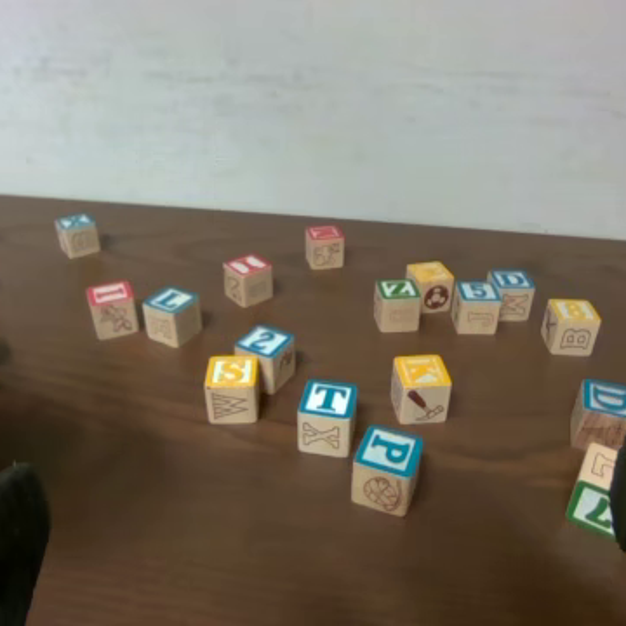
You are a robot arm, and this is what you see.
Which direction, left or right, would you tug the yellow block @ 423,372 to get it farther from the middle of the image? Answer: Right
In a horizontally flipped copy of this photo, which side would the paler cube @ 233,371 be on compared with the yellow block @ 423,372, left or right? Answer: Right
